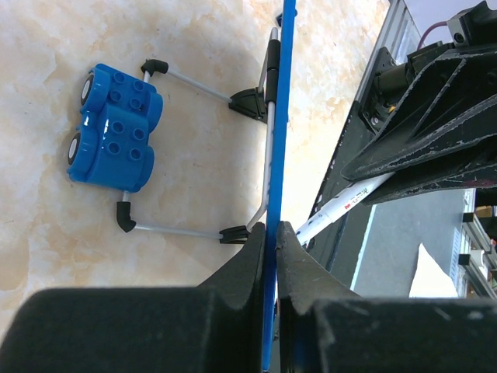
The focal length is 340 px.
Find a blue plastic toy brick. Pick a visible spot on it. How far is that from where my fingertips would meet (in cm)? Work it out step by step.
Where the fingertips would meet: at (272, 230), depth ≈ 14.9 cm
Blue plastic toy brick: at (110, 151), depth ≈ 23.4 cm
Forward = object depth - fingertip depth = 23.4 - 14.9 = 8.5 cm
Right of the fingertips ≈ -11.4 cm
Down from the fingertips ≈ -4.4 cm
Straight-line distance = √(forward² + right² + down²) = √(8.5² + (-11.4)² + (-4.4)²) = 14.9 cm
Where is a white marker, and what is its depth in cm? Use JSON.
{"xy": [352, 194], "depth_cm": 17.1}
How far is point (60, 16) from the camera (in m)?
0.261
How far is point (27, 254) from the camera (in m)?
0.228
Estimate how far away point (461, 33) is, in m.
0.165
